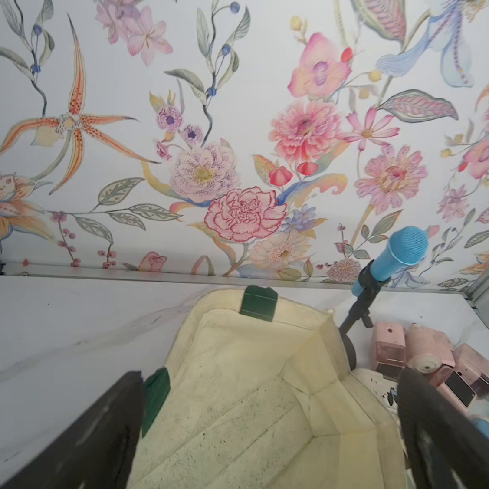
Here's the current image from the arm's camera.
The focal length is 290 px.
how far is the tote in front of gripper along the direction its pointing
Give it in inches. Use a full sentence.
Only counting the approach direction, the tote is forward of the fingertip plane by 8.5 inches.

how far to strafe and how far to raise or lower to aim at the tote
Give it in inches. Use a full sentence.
Along its own axes, the gripper should go toward the tote by 0.8 inches to the left and 14.4 inches down.

